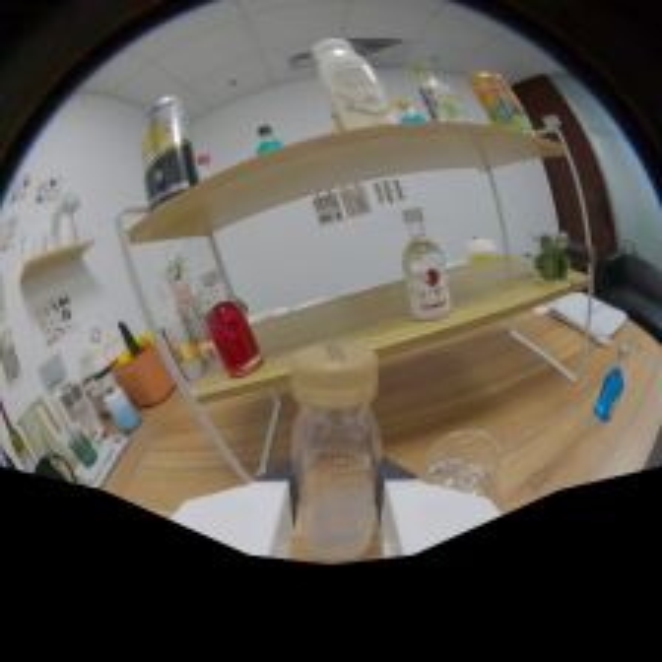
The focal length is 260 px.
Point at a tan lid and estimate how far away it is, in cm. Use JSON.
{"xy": [335, 376], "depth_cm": 8.7}
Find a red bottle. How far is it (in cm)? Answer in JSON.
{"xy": [229, 326], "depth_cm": 21.3}
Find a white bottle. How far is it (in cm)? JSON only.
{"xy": [424, 264], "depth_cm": 19.6}
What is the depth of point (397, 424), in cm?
32.9
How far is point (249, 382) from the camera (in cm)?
21.4
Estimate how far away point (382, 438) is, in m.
0.311
